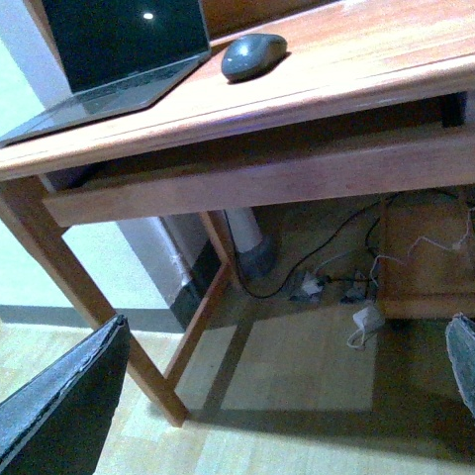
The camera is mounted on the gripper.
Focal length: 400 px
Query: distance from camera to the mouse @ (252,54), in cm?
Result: 40.7 cm
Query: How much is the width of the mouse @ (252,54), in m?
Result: 0.047 m
